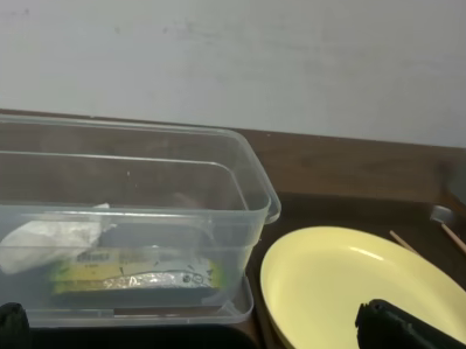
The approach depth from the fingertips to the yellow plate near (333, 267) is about 21.7 cm.
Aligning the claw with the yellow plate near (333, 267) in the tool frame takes 13.4 cm to the right and 15.2 cm down.
